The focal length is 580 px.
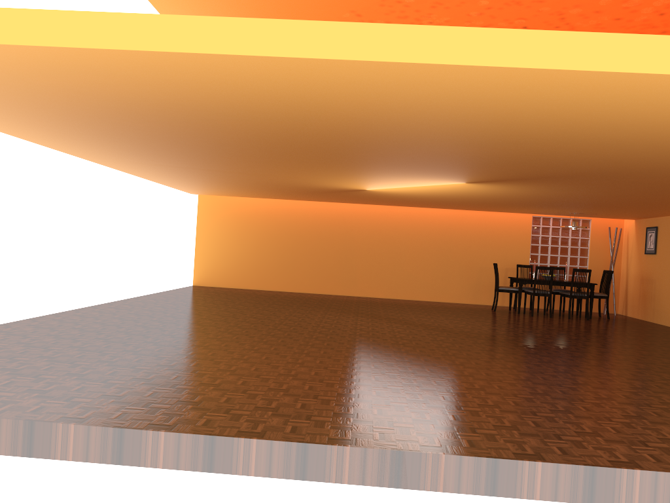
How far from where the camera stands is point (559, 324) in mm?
8237

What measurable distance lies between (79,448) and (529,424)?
2253 mm

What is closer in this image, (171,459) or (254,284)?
(171,459)

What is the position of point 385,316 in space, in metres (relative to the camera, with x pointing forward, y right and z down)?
(7.94, 0.69, 0.88)

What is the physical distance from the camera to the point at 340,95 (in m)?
3.18

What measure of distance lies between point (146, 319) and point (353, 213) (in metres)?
5.54

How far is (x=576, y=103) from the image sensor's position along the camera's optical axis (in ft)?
9.98

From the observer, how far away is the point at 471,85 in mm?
2846

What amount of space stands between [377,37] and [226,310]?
17.6ft

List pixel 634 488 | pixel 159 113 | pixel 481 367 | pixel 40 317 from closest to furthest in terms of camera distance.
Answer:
pixel 634 488
pixel 159 113
pixel 481 367
pixel 40 317

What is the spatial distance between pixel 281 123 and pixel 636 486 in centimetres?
294

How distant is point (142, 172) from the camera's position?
25.0 ft

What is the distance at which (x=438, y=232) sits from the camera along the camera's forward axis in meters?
10.9

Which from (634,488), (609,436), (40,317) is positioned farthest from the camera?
(40,317)

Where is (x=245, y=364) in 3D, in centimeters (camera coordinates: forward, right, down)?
(419, -65, 82)

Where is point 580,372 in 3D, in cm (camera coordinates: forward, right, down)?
(467, 197, 98)

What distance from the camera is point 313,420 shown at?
294 cm

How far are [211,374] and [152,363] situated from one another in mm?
513

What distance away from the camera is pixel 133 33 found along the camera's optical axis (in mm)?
2630

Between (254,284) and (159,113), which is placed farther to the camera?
(254,284)

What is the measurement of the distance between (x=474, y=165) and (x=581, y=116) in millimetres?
2005

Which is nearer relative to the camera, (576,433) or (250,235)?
(576,433)

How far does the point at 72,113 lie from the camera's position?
13.5ft
